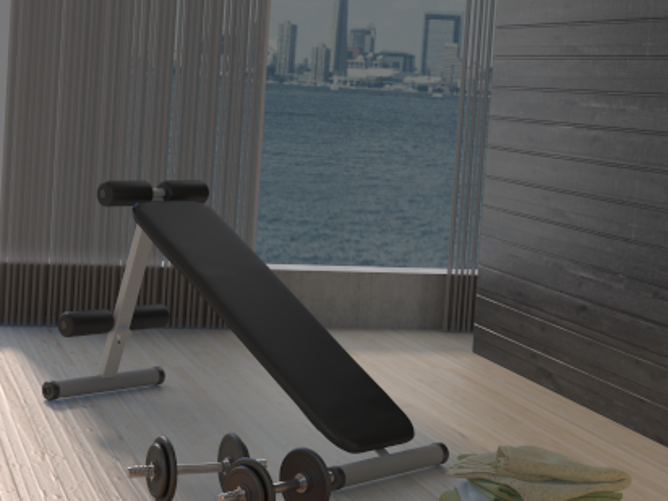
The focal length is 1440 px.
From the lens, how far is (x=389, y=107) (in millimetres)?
35641

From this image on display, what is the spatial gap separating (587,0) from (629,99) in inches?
20.0

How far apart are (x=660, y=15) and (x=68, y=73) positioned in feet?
8.22

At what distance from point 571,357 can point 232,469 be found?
2.15m

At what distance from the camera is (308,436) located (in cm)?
453

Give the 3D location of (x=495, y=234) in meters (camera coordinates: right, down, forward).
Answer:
(0.67, -0.07, 6.02)

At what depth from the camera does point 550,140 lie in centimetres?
556

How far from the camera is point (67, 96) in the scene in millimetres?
5998

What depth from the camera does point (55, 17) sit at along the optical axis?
594 centimetres

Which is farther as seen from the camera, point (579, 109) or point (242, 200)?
point (242, 200)

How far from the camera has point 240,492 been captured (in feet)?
11.5

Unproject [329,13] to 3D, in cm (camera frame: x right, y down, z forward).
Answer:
(-10, -593, 3573)

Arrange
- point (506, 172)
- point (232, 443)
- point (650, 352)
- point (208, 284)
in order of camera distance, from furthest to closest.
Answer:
point (506, 172) > point (650, 352) > point (208, 284) > point (232, 443)

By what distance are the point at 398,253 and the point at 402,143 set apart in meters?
2.75

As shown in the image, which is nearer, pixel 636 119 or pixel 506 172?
pixel 636 119

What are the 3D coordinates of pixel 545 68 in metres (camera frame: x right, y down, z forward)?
(0.82, -0.71, 5.61)

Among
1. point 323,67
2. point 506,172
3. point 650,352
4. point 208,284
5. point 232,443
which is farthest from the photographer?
point 323,67

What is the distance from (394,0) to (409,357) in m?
30.1

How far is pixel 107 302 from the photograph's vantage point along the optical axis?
6174mm

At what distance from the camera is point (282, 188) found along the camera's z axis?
36.4 metres

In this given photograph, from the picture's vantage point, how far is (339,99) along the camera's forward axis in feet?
118

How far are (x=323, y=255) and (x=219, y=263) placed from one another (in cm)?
3188

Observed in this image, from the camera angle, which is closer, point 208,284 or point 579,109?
point 208,284
